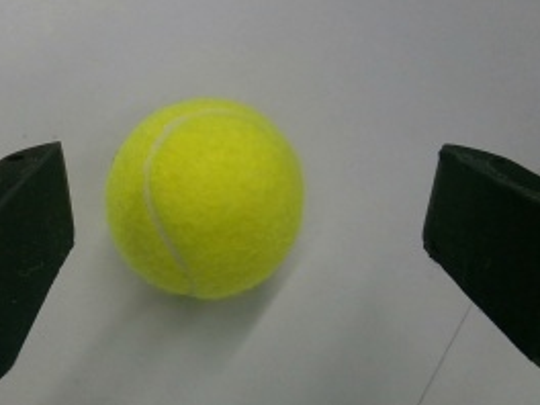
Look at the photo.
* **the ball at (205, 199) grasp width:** 0.061m.
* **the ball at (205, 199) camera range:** 0.121m.
